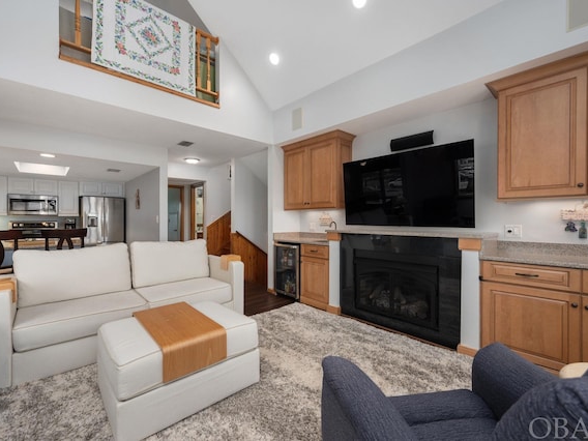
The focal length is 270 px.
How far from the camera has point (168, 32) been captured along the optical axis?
312 centimetres

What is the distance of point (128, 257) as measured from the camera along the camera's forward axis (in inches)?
109

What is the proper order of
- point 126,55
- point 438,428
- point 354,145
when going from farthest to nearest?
1. point 354,145
2. point 126,55
3. point 438,428

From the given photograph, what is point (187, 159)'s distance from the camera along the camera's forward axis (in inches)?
206

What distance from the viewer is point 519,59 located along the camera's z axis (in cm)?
214

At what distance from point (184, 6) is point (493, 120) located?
5.13 metres

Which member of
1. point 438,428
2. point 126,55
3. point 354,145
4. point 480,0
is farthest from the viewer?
point 354,145

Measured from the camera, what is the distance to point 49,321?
187 centimetres

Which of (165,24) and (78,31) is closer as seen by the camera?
(78,31)

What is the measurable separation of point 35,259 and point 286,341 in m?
2.32

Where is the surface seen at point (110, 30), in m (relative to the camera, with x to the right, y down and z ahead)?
(-1.92, -1.98, 2.71)

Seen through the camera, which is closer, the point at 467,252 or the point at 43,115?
the point at 467,252

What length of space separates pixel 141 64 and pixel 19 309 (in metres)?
2.63

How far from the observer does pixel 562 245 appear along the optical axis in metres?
2.40

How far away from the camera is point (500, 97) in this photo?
94.3 inches

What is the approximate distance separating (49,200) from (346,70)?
20.2 feet

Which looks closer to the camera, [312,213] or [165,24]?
[165,24]

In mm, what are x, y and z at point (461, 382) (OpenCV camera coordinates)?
(1189, 1156, 1949)

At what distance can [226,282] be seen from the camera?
300cm

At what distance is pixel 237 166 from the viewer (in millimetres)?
5309

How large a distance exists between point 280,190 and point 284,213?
38 centimetres

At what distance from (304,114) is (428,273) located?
2569 millimetres

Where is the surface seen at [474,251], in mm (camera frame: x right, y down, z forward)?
(1561, 265, 2372)
